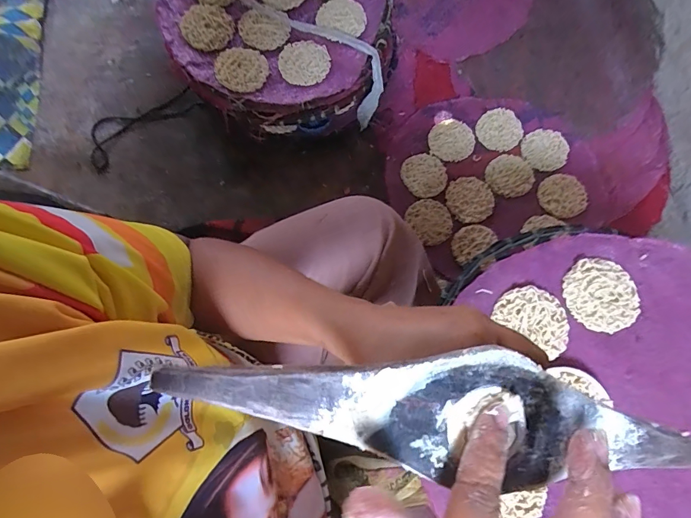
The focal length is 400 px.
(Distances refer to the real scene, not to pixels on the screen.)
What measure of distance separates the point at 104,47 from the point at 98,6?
0.092m

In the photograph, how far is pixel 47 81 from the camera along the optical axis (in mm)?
735

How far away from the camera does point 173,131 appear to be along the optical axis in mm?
740

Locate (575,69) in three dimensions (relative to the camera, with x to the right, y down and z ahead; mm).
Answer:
(399, -331, 704)

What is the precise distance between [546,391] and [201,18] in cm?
68.4

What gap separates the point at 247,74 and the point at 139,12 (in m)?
0.394

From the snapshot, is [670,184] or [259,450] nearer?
[259,450]

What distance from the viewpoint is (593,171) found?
0.683m

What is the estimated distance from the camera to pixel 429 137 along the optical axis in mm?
703

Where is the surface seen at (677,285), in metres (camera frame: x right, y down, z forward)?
(0.353, 0.028, 0.433)

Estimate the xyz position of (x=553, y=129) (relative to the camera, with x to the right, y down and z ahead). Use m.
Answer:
(0.359, -0.224, 0.699)

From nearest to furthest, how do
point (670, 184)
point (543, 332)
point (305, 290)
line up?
point (305, 290), point (543, 332), point (670, 184)

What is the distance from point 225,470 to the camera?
0.878 feet

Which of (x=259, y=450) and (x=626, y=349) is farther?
(x=626, y=349)

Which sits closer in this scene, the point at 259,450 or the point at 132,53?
the point at 259,450

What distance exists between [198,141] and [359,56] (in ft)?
1.104

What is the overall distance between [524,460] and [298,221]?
14.16 inches

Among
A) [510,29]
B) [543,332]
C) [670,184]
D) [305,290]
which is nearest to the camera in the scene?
[305,290]

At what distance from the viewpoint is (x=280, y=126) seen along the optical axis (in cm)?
65.5

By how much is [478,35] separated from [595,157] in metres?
0.302

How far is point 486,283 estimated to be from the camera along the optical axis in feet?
1.407

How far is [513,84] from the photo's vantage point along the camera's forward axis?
705 mm

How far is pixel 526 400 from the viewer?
199mm
